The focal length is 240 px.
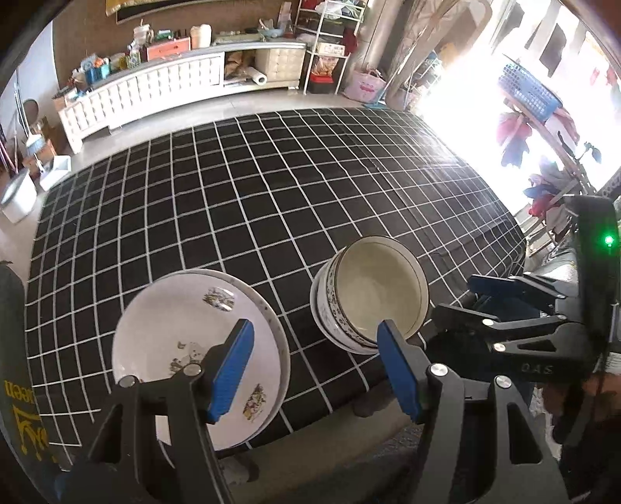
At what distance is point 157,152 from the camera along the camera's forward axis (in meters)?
0.368

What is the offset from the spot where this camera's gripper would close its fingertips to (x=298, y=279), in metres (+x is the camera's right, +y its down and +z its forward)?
(-0.020, -0.010, 0.172)

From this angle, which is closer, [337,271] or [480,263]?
[337,271]

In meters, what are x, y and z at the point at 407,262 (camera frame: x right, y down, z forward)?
(0.099, 0.003, 0.240)

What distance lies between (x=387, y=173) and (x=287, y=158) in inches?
8.21

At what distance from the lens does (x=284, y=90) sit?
4.921ft

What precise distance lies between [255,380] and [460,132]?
7.060ft

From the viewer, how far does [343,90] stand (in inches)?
64.12

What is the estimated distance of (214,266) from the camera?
0.941 ft

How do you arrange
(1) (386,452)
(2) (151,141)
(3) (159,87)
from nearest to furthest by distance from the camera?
(2) (151,141) → (1) (386,452) → (3) (159,87)

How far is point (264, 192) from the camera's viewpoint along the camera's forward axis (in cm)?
36.3

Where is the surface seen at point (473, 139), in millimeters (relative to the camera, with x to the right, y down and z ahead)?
(1158, -876, 1272)

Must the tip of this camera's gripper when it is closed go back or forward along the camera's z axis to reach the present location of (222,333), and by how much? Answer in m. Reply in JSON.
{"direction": "forward", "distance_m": 0.096}

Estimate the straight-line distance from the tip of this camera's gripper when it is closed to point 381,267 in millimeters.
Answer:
135

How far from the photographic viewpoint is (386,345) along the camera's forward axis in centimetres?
10.2

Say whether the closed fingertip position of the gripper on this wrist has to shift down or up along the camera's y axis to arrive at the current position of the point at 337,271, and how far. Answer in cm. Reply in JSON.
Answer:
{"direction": "up", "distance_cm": 2.5}

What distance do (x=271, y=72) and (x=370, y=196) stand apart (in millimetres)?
1586

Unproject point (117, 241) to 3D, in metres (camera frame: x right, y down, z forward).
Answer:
(-0.298, -0.028, 0.268)

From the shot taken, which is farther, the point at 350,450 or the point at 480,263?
the point at 350,450

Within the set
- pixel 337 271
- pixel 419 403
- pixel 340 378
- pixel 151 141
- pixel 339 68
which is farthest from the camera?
pixel 339 68

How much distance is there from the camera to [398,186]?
1.450 feet

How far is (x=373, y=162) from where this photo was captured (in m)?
0.466

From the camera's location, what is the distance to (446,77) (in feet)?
5.124

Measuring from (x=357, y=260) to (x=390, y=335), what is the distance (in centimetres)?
13.8

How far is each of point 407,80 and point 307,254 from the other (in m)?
2.276

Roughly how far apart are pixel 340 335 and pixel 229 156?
1.211ft
